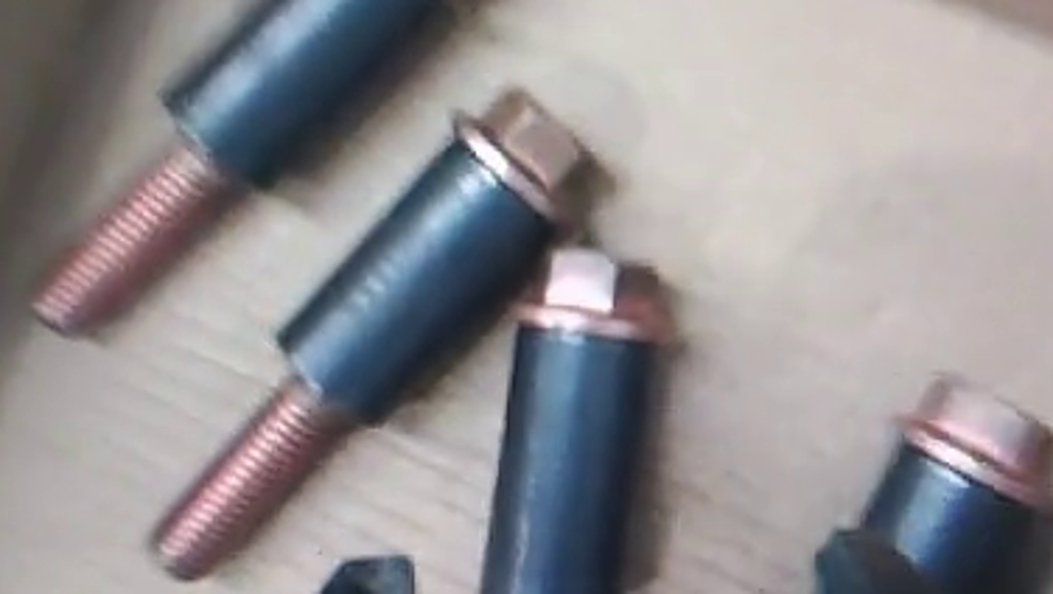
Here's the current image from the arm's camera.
Which way does the cardboard box at pixel (942, 88) travel if it's shoved outward, away from the photo's middle, right or left?
Right
If a hook dragged the copper bolt at pixel (183, 194) horizontally until it lined up with the picture's centre, would it move left or right?
Right
